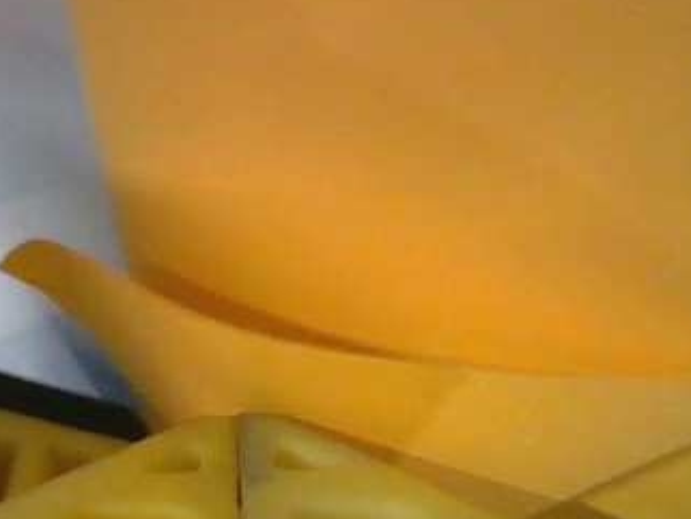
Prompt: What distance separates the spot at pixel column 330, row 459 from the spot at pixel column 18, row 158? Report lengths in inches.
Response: 4.3 in

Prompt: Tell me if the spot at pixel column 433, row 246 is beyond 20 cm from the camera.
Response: No

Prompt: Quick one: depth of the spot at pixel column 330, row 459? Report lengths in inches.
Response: 3.2 in

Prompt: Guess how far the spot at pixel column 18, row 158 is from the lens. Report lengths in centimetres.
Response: 16.1 cm

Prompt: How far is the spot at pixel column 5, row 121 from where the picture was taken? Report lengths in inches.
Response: 6.3 in

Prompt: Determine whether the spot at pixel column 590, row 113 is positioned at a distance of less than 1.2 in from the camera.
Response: No

